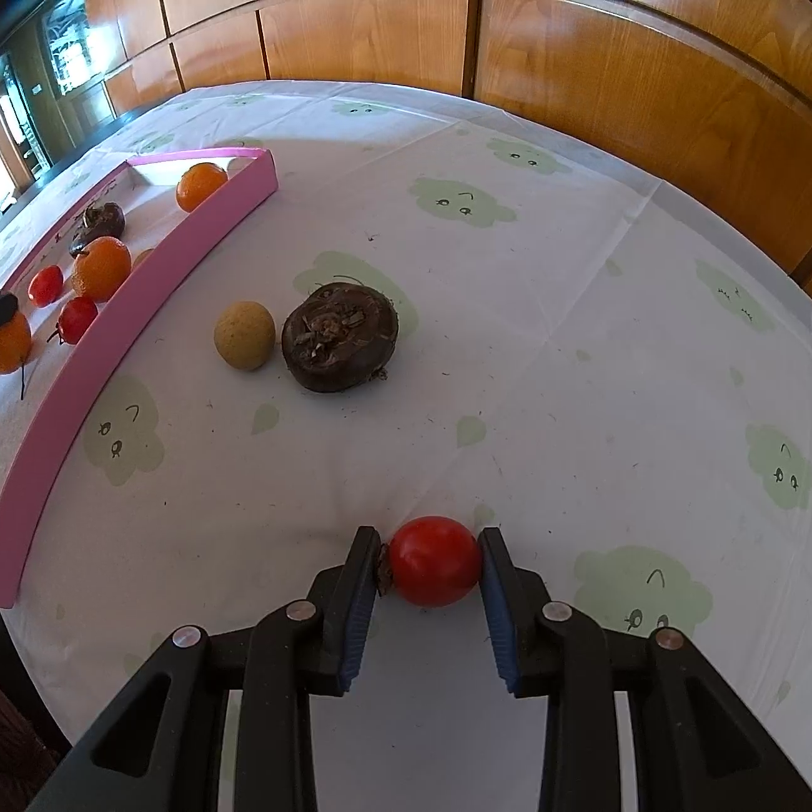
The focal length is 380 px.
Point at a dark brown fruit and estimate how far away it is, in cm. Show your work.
Position in the image: (340, 336)
Endpoints: (285, 359), (395, 311)
Apparent span = sqrt((395 - 285)^2 + (359 - 311)^2) = 120 px
Physical span: about 4.4 cm
Depth = focal length * physical span / apparent span = 380 * 4.4 / 120 = 13.9 cm
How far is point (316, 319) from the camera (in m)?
0.13
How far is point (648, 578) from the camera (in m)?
0.12
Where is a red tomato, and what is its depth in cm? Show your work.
Position in the image: (434, 553)
Endpoints: (392, 569), (479, 552)
Apparent span = sqrt((479 - 392)^2 + (569 - 552)^2) = 89 px
Physical span: about 2.6 cm
Depth = focal length * physical span / apparent span = 380 * 2.6 / 89 = 11.1 cm
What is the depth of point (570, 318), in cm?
16.3
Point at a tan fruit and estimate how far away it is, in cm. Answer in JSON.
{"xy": [243, 331], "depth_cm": 13.0}
